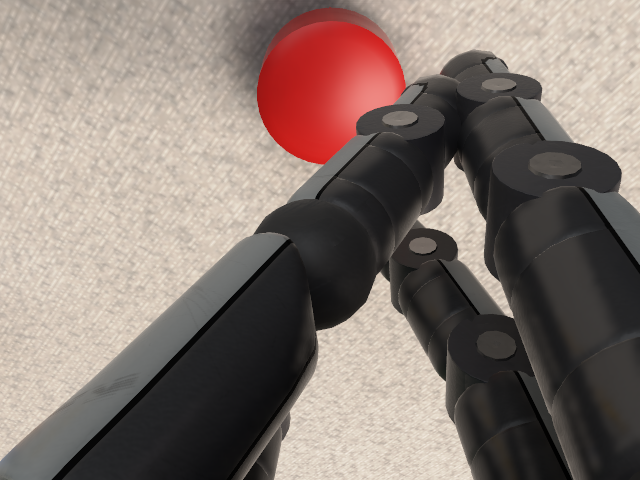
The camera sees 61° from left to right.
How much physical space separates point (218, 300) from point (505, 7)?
0.17 metres

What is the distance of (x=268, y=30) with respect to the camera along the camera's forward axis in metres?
0.20

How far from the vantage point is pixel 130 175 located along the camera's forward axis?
231mm

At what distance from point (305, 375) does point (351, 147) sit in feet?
0.14

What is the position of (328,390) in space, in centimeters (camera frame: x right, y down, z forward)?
(0.5, 8.7, 31.3)

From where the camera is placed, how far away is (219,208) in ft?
0.79

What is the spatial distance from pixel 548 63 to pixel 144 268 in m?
0.20

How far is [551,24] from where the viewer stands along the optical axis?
195 millimetres

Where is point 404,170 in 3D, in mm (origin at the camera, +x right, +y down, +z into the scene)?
(14, -11, 88)

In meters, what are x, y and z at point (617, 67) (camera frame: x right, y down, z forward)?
(0.111, -0.065, 0.204)

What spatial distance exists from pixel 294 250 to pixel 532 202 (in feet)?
0.11

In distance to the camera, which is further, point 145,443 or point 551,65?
point 551,65

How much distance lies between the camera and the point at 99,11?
0.19 m

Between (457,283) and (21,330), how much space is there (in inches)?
9.99

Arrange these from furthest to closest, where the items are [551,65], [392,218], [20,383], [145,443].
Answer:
[20,383] > [551,65] > [392,218] > [145,443]

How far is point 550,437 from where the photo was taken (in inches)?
3.31

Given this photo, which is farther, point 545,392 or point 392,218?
point 392,218

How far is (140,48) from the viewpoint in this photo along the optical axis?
20.0 cm

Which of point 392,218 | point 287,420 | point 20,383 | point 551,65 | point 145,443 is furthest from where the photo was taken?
point 20,383

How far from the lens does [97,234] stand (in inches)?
9.80

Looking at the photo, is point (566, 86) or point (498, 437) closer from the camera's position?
point (498, 437)

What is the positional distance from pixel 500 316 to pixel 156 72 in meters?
0.16

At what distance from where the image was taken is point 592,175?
76 millimetres
